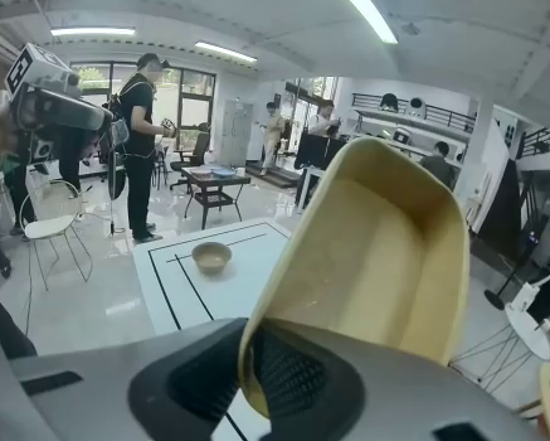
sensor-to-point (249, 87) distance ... 4.85 m.
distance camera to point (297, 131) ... 6.20 m.
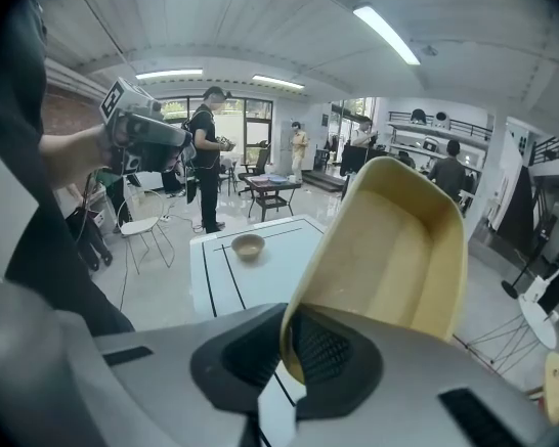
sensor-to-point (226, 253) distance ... 0.55 m.
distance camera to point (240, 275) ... 0.46 m.
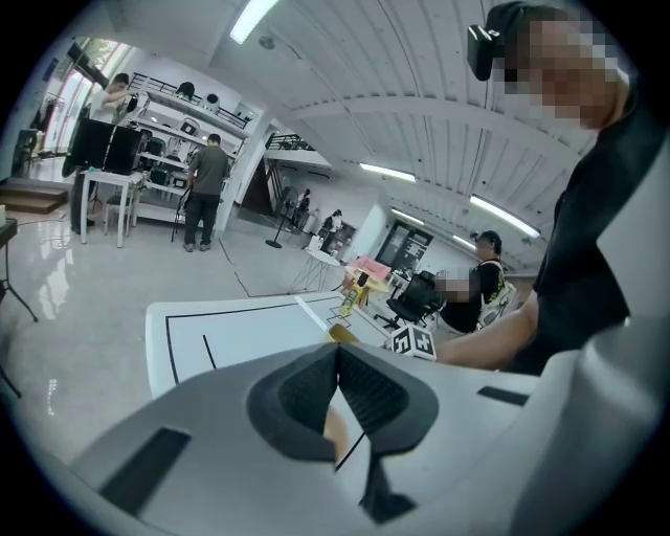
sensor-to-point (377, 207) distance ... 4.63 m.
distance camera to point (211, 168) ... 1.43 m.
